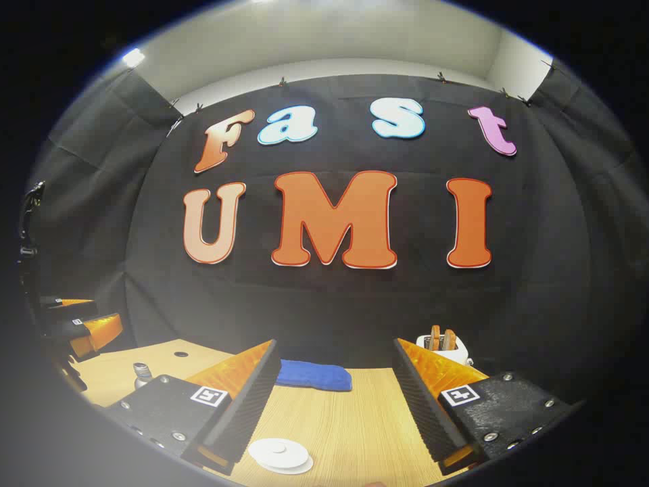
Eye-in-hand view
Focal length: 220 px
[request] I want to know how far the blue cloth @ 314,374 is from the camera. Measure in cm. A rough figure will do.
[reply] ~53 cm.
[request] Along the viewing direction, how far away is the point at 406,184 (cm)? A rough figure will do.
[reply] ~57 cm.
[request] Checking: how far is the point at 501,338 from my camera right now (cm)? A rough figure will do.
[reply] ~46 cm.
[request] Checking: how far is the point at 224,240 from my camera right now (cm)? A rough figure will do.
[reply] ~66 cm.
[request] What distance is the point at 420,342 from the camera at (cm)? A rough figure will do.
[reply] ~47 cm.
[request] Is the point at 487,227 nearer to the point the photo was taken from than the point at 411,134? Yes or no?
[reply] Yes.
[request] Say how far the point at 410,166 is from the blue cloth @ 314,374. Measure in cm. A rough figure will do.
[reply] ~77 cm.
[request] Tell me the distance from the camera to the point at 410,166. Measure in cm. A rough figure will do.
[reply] ~58 cm.
